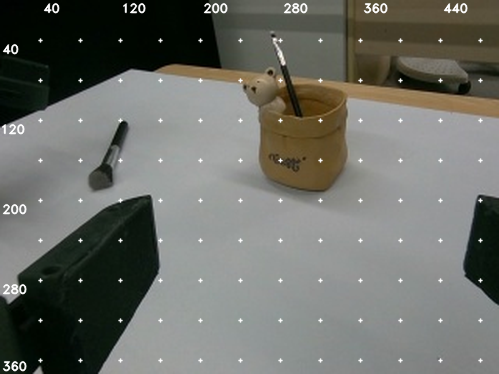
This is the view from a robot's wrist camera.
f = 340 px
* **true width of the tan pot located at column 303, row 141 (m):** 0.074
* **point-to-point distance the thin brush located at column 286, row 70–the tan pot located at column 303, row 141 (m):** 0.081
